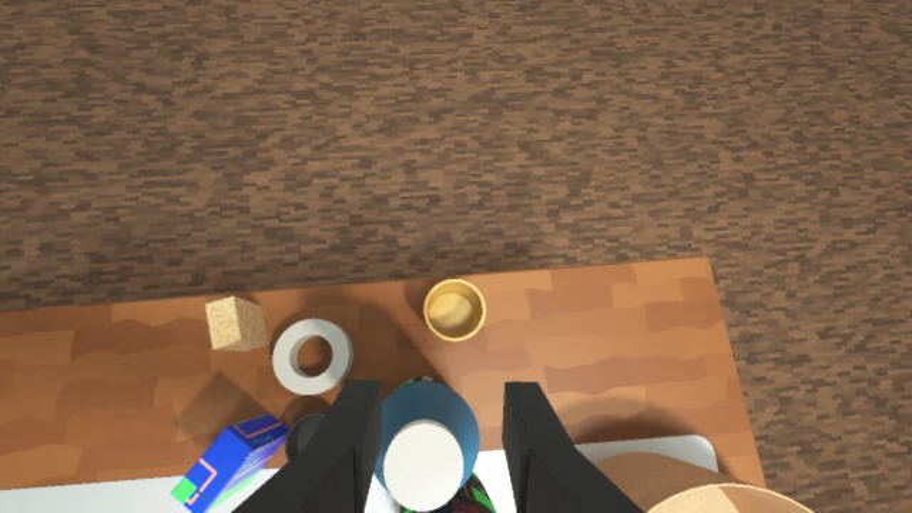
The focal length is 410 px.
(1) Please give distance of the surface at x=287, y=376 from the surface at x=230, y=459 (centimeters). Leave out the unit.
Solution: 7.2
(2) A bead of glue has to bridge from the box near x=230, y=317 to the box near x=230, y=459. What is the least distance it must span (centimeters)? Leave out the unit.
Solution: 5.1
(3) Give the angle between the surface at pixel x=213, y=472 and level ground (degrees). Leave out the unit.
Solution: 0
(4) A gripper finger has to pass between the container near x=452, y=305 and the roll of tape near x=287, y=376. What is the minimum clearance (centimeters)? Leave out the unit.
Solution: 6.2
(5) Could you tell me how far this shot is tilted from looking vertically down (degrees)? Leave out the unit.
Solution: 15
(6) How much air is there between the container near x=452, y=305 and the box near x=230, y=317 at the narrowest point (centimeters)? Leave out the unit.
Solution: 12.4
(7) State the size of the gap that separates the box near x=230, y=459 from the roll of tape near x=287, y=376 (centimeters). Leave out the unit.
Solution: 2.5
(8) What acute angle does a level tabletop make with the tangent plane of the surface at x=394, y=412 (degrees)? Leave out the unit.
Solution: 66
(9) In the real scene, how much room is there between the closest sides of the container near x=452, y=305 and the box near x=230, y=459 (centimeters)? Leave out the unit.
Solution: 12.7
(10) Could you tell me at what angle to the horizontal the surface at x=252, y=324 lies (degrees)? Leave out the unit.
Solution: 90
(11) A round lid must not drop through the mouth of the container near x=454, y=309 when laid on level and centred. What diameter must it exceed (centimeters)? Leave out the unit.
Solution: 4.1
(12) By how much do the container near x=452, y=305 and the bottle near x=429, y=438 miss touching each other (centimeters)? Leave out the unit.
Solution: 2.8
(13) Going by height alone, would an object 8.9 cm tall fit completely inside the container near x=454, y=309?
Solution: no
